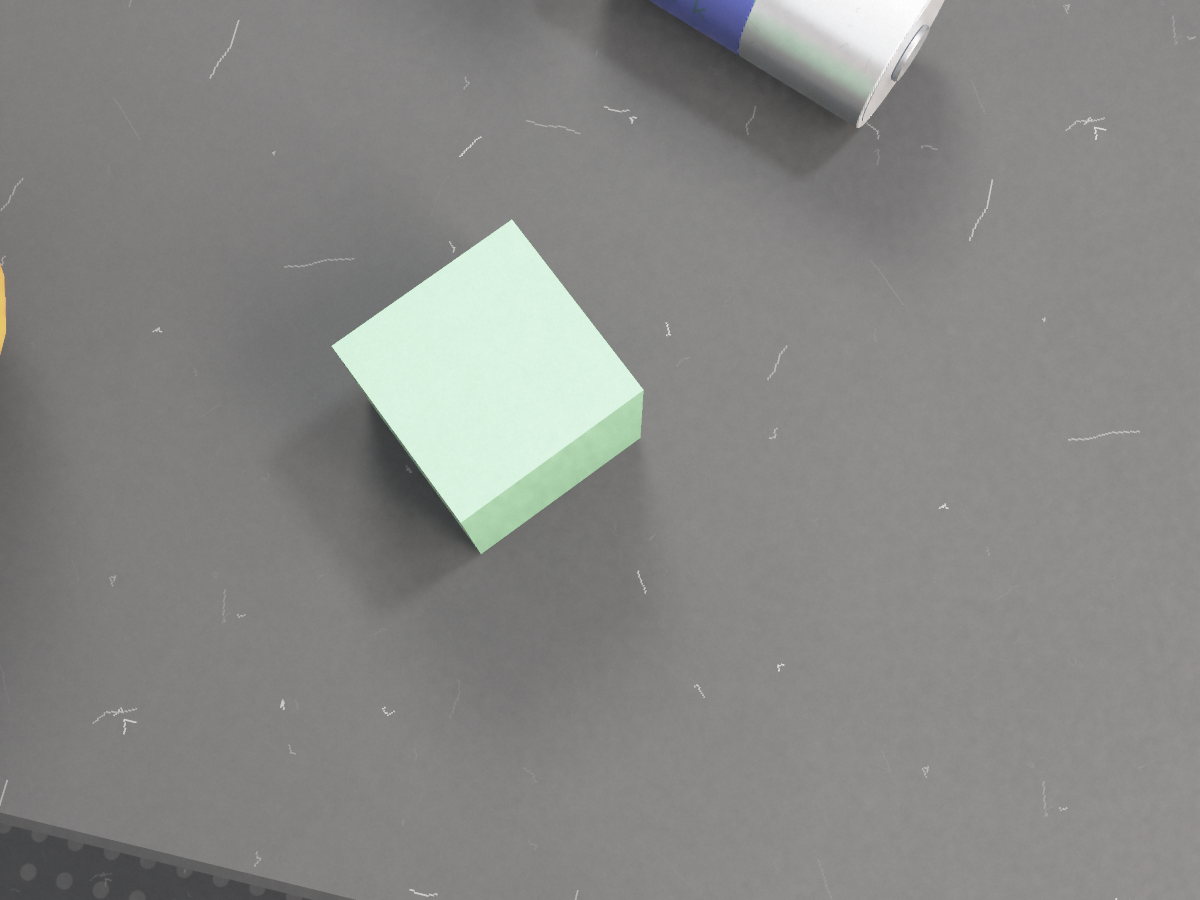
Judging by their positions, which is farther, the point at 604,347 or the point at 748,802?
the point at 748,802

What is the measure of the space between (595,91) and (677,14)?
0.075 ft

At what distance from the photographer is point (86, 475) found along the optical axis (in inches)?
11.17

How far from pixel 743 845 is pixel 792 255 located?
110 mm

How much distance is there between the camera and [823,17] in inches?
10.58

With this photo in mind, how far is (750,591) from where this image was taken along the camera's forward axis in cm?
27.8

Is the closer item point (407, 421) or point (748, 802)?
point (407, 421)

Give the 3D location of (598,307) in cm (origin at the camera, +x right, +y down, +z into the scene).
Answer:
(0.0, -2.7, 28.9)

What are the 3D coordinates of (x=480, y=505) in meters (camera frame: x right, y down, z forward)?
(-0.019, 0.009, 0.244)

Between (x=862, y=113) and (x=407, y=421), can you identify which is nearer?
(x=407, y=421)

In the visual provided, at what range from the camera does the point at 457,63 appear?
0.984 ft

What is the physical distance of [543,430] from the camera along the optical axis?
9.71 inches

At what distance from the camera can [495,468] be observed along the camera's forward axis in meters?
0.246

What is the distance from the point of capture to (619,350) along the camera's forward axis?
28.8 centimetres

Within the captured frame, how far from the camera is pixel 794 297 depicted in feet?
0.949

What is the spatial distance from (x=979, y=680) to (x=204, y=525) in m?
0.145

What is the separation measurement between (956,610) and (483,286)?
0.105m
